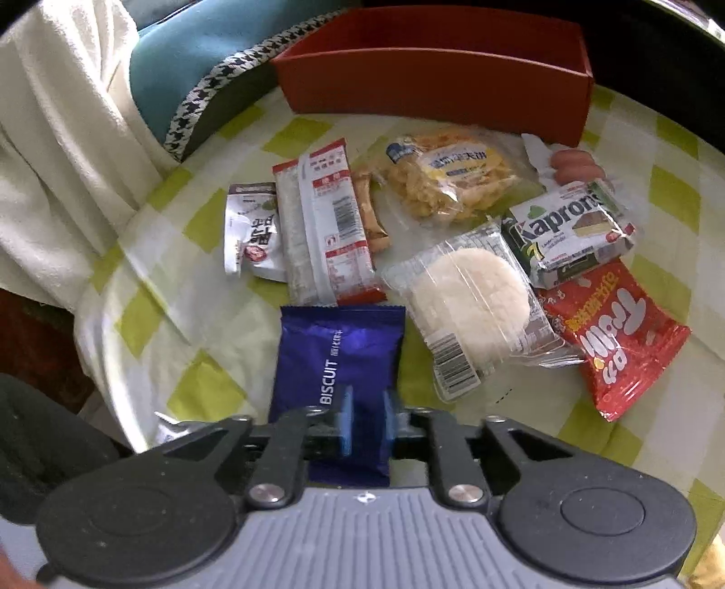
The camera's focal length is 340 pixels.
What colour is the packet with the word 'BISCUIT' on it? The packet is dark blue.
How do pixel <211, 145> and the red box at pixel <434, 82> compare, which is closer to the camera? The red box at pixel <434, 82>
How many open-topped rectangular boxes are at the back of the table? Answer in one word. One
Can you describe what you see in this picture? Your black gripper is above a table with a green-and-white checked cloth, where several packaged snacks lie in front of a reddish-brown open box.
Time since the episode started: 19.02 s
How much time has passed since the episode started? 19.02 s have passed since the episode started.
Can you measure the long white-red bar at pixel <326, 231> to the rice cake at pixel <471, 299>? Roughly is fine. 11 cm
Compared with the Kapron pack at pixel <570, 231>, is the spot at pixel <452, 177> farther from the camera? Yes
